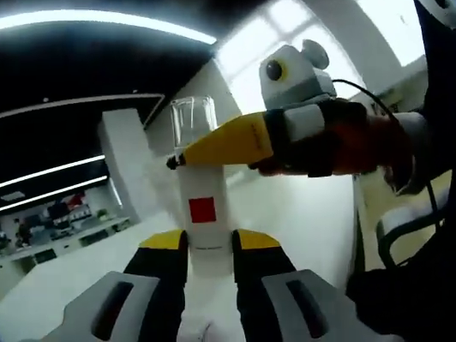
[request] Ignoring the half of the frame that the orange glove is missing from, which half remains to look at, left or right?
[reply] right
[request] Which half of the photo would a careless crop have to discard to lose the orange glove, right or left?
[reply] right
